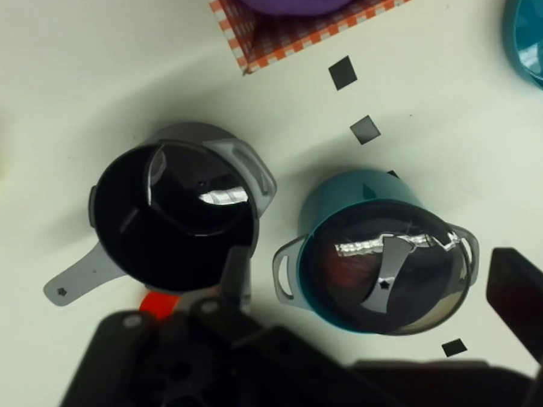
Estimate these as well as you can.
How much distance separates the camera from the lid at (370,265)? I need it in centimetres. Number only.
31.3
The black pot at (173,217) or the tiny dark star at (385,285), which one's closer?
tiny dark star
Tell me how far into the scene the blue pot at (358,190) sits, measured from the camera. I need it in centimetres. Number only.
31.9
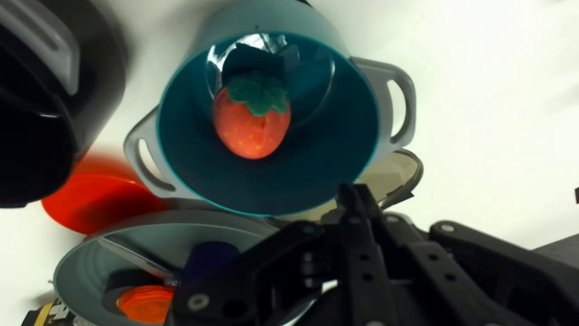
How much distance separates the camera from the blue pot at (325,149)? I need it in centimetres. Number only.
22.2
The spot at pixel (560,51) or the lid at (393,174), which one's closer?
spot at pixel (560,51)
Tell me how far into the scene the white table at (488,91) sits, measured from the camera. I need it in centimetres. Number only.
25.4
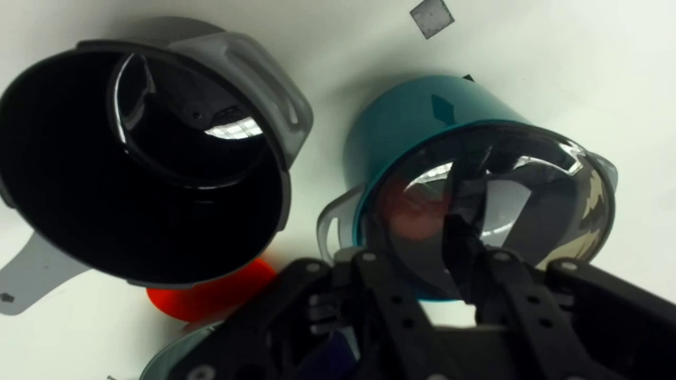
How much distance separates the camera from the blue pot at (398,124)? I need it in centimetres. Number only.
19.1
The spot at pixel (525,114) or the spot at pixel (394,176), which one's closer?
spot at pixel (394,176)
Tell me how far into the scene the spot at pixel (460,341) sits, measured from the camera. I need it in centimetres. Number only.
9.1
